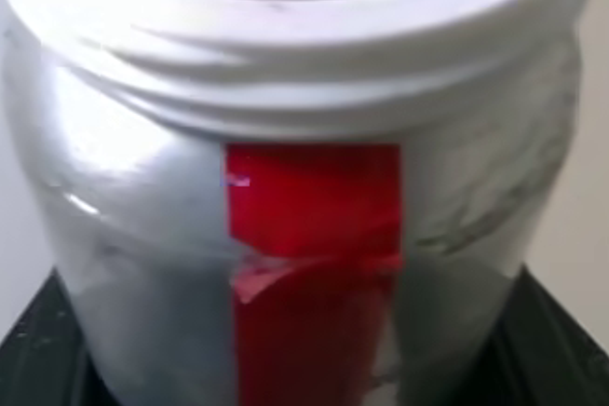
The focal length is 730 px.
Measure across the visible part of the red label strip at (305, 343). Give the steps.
Real span ≈ 1.3 cm
Edge pixels: (235, 343), (377, 343)
Apparent span = 377 − 235 = 142 px
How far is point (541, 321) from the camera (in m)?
0.087
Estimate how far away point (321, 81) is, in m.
0.052
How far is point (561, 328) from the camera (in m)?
0.086
